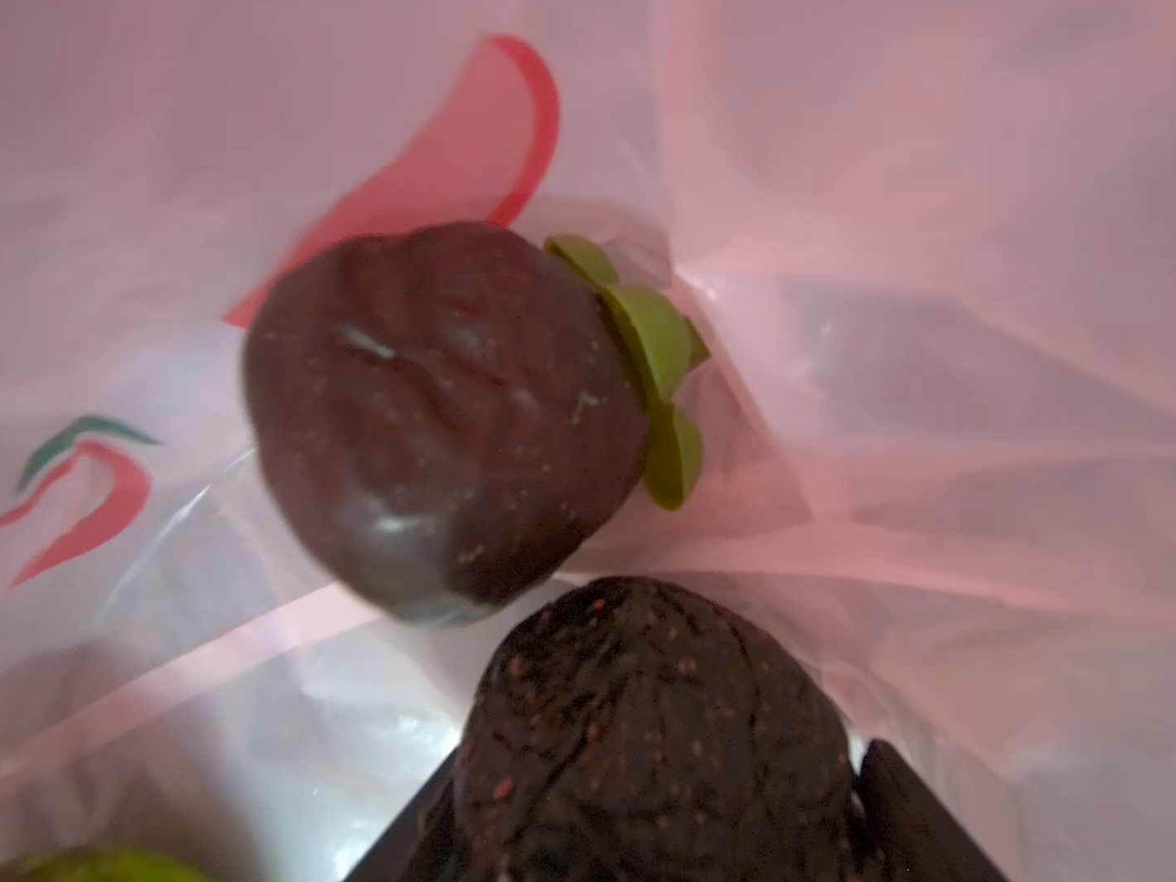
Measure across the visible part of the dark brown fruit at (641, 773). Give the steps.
True size ≈ 5.3 cm
Edge pixels: (456, 773), (852, 773)
Size in the image = 852 − 456 = 396 px
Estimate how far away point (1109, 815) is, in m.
0.125
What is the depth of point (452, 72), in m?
0.117
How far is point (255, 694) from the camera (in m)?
0.125
